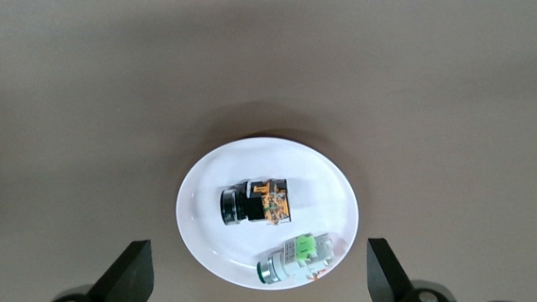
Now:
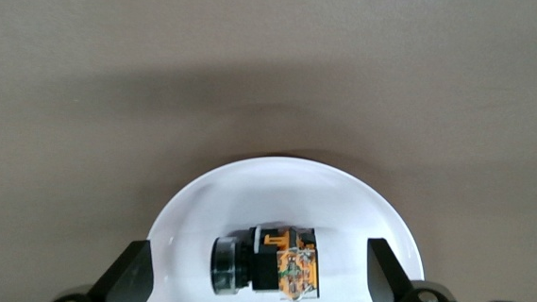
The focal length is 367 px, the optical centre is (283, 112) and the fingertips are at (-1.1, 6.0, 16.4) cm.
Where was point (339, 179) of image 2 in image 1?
[300, 148]
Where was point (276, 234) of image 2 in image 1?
[261, 185]
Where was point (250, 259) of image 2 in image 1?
[245, 202]
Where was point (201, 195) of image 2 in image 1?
[209, 164]
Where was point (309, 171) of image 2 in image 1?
[279, 143]
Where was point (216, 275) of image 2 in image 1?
[224, 213]
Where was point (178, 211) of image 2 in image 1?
[196, 176]
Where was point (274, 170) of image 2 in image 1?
[256, 144]
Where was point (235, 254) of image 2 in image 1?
[235, 199]
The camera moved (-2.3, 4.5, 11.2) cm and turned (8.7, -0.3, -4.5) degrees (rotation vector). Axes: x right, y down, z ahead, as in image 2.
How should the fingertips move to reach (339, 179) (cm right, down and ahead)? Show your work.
In image 1: (300, 148)
Lens distortion: small
With the camera's turn undone = (300, 148) rotated by (-8.7, 0.3, 4.5) degrees = (297, 207)
Disparity in x = 297 - 339 = -42 px
Pixels from centre = 297 - 283 = 14 px
Depth = (focal length * move right - pixels from centre * move ahead) / disparity = (367 * (-2.3) - 14 * 11.2) / (-42) = (-844.1 - 156.8) / (-42) = -1000.9 / (-42) = 23.8 cm
Right of the camera = (x - centre x) * depth / focal length = (339 - 283) * 23.8 / 367 = 3.6 cm
Down from the camera = (y - centre y) * depth / focal length = (179 - 112) * 23.8 / 367 = 4.3 cm
From the fingertips = (right, down, depth) - fingertips = (3.6, 4.3, 23.8) - (-1.1, 6.0, 16.4) = (4.7, -1.7, 7.4) cm
Between the fingers? no
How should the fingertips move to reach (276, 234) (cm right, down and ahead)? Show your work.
In image 1: (261, 185)
Lens distortion: small
With the camera's turn undone = (261, 185) rotated by (-8.7, 0.3, 4.5) degrees = (254, 243)
Disparity in x = 254 - 276 = -22 px
Pixels from centre = 254 - 283 = -29 px
Depth = (focal length * move right - pixels from centre * move ahead) / disparity = (367 * (-2.3) - (-29) * 11.2) / (-22) = (-844.1 - (-324.8)) / (-22) = -519.3 / (-22) = 23.6 cm
Right of the camera = (x - centre x) * depth / focal length = (276 - 283) * 23.6 / 367 = -0.5 cm
Down from the camera = (y - centre y) * depth / focal length = (234 - 112) * 23.6 / 367 = 7.8 cm
From the fingertips = (right, down, depth) - fingertips = (-0.5, 7.8, 23.6) - (-1.1, 6.0, 16.4) = (0.6, 1.8, 7.2) cm
Between the fingers? no
